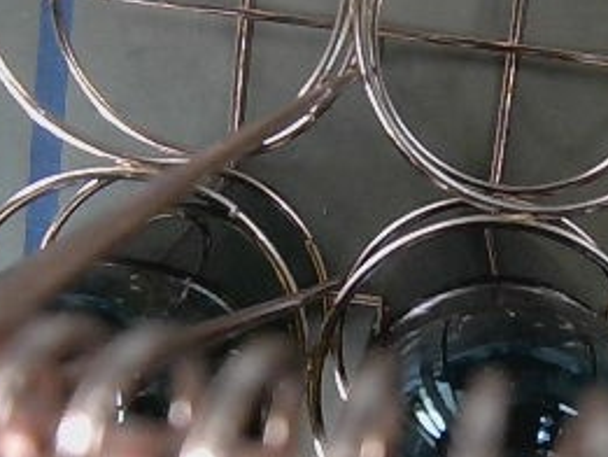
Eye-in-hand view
1. How far away does the spot at 322,115 sit from the point where this was shot? (in mm)
Its depth is about 360 millimeters.
2. Give me the depth of the spot at 24,241. (in mm)
378 millimeters.
3. Tell me if the spot at 415,66 is nearer to the camera than 200 millimeters. Return a boolean.
false
